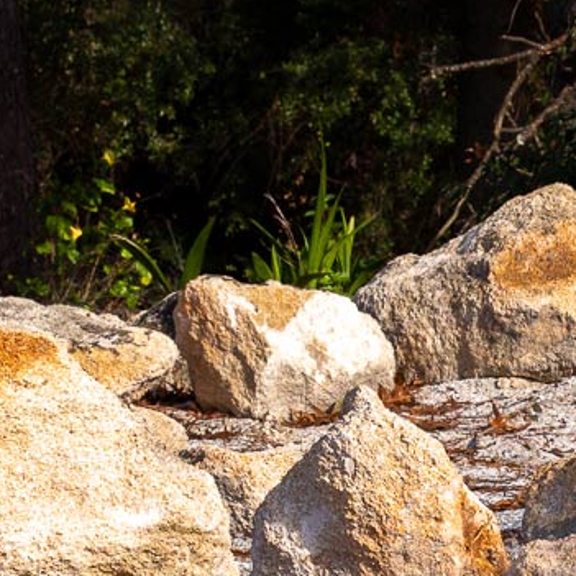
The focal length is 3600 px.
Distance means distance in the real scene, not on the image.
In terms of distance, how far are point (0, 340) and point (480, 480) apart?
5019mm

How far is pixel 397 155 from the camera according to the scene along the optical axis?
2727cm

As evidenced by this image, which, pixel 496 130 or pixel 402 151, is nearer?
pixel 496 130

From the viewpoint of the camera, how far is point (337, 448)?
7348 mm

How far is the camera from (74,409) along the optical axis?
6.09 m

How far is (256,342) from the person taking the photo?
42.6 feet

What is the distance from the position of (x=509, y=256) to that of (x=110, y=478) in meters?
7.62

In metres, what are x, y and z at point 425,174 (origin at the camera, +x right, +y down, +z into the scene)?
(1.06, -0.87, 27.65)

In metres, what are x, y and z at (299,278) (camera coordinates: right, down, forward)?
(0.05, -0.05, 16.92)

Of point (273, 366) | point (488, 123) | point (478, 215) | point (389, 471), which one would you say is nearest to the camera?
point (389, 471)

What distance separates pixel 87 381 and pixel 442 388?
24.3 feet

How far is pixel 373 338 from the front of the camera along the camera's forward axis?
13.5 metres

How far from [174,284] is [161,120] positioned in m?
8.20

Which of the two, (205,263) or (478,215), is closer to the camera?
(478,215)

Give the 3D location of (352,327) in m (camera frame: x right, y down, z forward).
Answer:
(0.24, 0.15, 13.37)

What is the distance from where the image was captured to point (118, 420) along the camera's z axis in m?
6.16

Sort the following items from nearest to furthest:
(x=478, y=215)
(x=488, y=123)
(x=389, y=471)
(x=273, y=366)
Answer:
(x=389, y=471) < (x=273, y=366) < (x=478, y=215) < (x=488, y=123)

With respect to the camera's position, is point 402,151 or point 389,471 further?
point 402,151

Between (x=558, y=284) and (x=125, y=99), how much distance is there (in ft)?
40.1

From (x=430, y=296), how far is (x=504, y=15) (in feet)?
40.0

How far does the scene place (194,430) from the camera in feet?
42.2

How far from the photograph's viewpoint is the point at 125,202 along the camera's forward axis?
22915 mm

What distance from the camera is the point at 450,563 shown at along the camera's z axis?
730 cm
